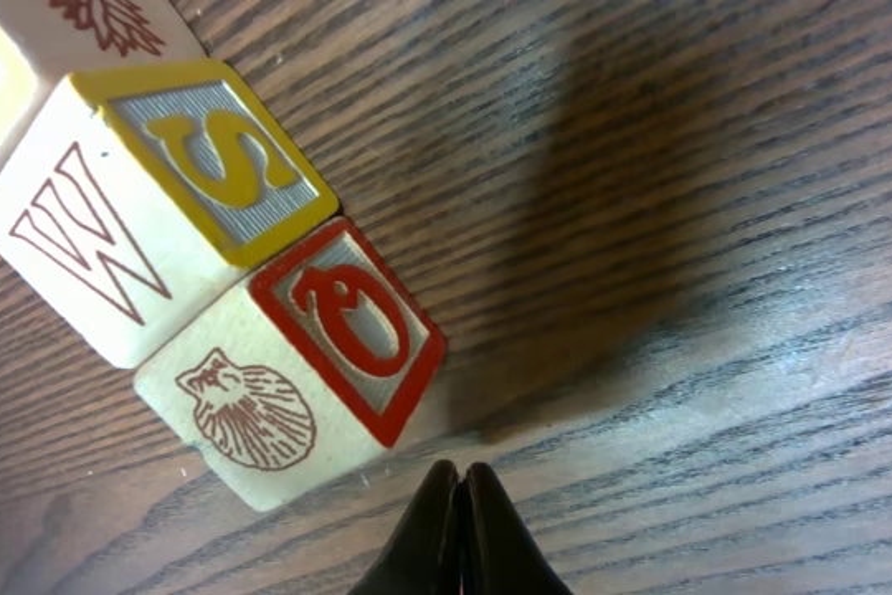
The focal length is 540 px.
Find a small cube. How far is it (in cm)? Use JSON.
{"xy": [341, 369], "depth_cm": 7.7}
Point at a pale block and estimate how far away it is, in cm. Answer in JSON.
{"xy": [14, 43], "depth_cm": 6.0}
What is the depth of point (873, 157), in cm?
6.8
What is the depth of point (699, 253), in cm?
7.9
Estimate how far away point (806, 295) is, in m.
0.078
